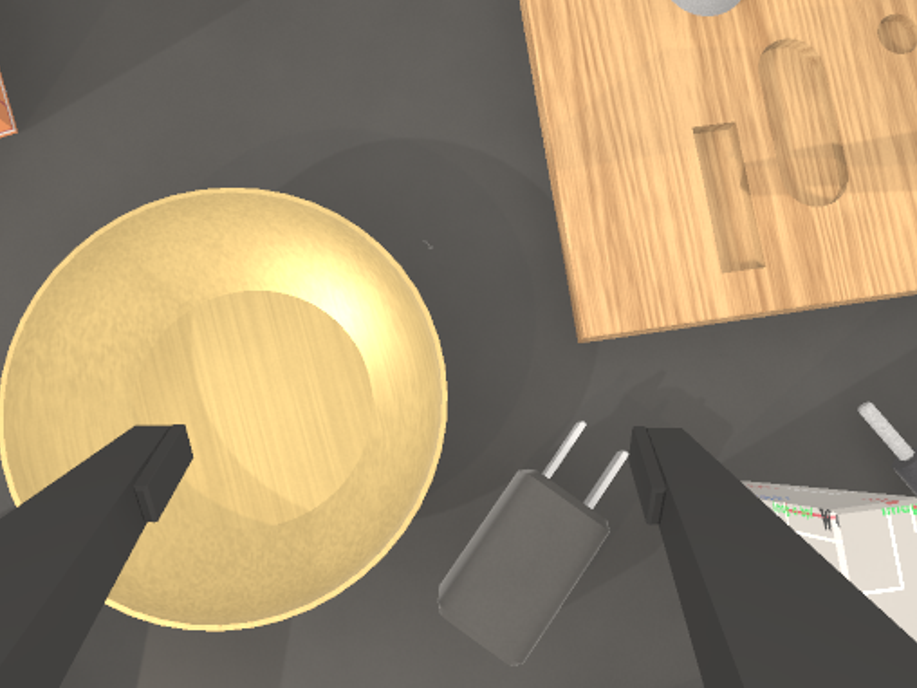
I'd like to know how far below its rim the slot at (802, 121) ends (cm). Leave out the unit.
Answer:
0.4
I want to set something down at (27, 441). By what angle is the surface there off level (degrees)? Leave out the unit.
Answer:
65
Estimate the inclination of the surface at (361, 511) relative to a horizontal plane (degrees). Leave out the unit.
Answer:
42
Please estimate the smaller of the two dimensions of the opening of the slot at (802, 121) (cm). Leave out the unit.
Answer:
1.9
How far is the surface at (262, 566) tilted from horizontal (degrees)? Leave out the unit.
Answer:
42
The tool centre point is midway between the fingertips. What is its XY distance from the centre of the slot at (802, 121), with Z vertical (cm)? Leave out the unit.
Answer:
13.6
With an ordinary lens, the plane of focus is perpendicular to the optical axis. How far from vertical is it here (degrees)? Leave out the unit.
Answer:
81
